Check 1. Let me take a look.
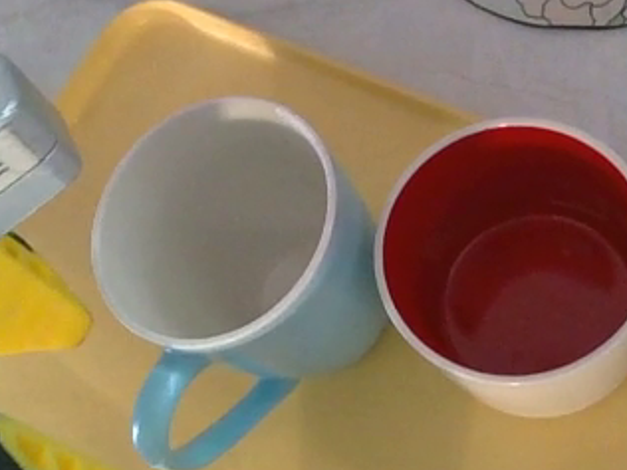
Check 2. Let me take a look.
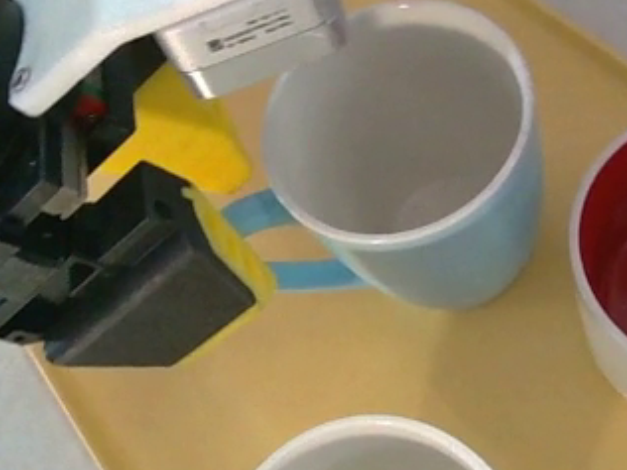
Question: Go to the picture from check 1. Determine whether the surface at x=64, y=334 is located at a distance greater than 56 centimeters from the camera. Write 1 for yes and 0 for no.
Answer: 0

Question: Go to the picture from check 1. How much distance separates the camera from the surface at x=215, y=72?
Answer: Approximately 39.8 centimeters

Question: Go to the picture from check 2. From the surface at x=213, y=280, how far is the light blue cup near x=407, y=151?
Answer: Approximately 10.7 centimeters

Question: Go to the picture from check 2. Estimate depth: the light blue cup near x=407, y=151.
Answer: Approximately 28.2 centimeters

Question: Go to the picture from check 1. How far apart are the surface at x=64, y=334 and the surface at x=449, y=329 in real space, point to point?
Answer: Approximately 14.5 centimeters

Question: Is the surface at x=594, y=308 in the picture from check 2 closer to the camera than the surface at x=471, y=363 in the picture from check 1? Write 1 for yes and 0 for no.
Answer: 1

